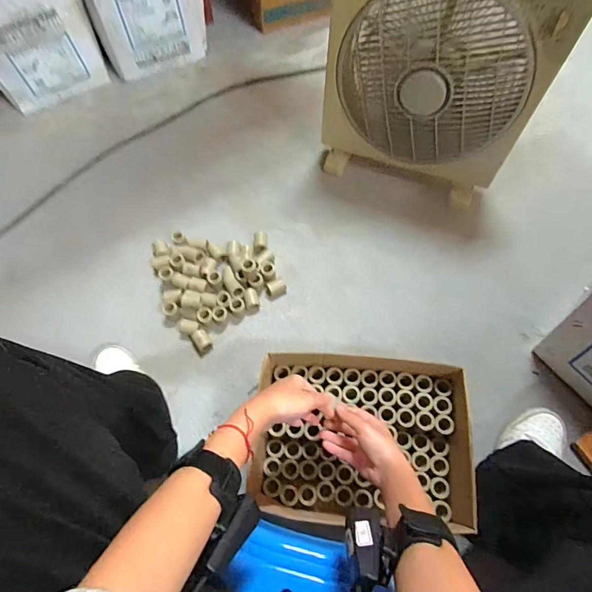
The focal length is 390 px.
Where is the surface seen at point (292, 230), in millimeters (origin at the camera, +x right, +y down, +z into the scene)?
(-7, -140, 845)

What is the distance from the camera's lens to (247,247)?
80.9cm

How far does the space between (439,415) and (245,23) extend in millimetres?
1165

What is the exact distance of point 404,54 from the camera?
645mm

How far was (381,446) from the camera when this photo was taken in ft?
1.498

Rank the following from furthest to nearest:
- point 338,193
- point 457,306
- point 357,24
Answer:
point 338,193
point 457,306
point 357,24

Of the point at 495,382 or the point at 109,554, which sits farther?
the point at 495,382

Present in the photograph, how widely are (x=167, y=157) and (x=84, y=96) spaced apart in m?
0.313

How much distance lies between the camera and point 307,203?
86.9 cm

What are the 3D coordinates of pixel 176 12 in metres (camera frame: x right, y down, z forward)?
(-0.293, -0.692, 0.963)

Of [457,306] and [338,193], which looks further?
[338,193]

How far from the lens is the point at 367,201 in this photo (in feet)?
2.838

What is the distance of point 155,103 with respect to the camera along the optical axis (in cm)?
104.9

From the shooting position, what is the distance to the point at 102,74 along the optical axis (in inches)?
40.19

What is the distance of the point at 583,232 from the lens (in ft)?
2.519

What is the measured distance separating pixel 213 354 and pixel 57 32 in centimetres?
83.0

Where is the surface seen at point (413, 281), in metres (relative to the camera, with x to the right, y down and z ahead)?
(0.235, -0.029, 0.787)

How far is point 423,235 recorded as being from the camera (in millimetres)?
829

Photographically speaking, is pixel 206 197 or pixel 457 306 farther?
pixel 206 197

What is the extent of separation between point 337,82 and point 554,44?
34.1 centimetres

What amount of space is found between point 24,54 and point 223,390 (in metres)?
0.900

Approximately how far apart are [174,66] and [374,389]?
3.216 feet

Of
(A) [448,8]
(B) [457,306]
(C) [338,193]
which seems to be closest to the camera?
(A) [448,8]
